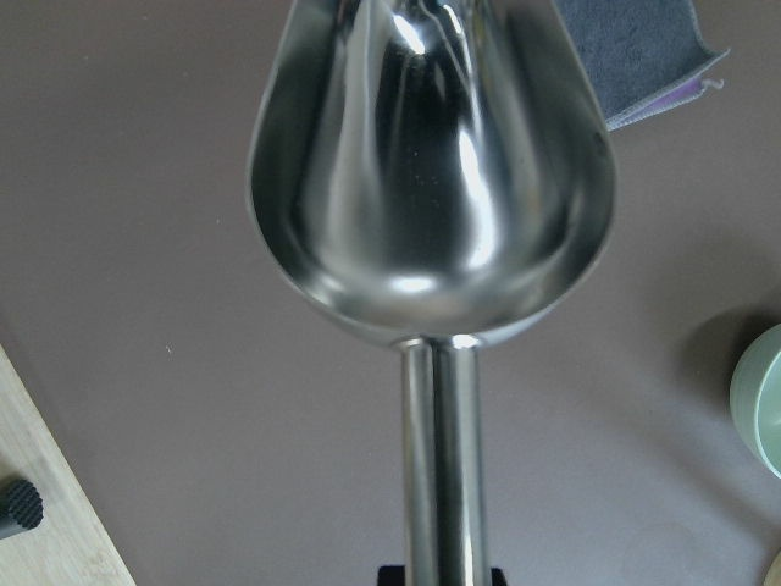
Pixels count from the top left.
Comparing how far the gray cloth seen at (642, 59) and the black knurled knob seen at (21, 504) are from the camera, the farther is the gray cloth.
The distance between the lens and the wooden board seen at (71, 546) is 369 millimeters.
